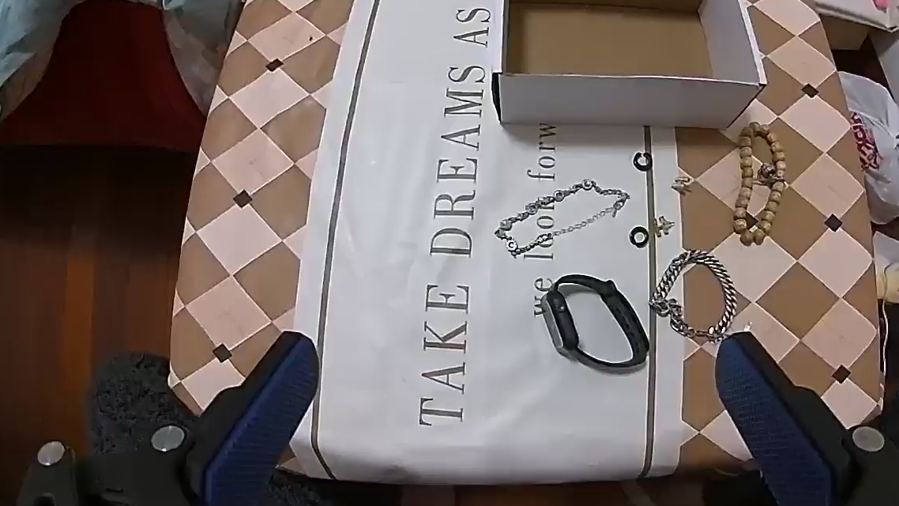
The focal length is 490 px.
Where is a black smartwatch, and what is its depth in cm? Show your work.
Location: (556, 311)
Edges: (554, 344), (630, 306)
Size in the image = sqrt((630 - 554)**2 + (344 - 306)**2) = 85 px
Actual size ~ 5.6 cm
Depth = focal length * actual size / size in the image = 490 * 5.6 / 85 = 32.3 cm
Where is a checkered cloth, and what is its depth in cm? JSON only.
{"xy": [806, 286], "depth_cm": 31.2}
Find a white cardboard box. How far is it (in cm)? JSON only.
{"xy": [609, 33], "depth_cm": 37.5}
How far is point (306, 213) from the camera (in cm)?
33.1
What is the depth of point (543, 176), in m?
0.339
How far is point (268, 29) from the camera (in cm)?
38.4
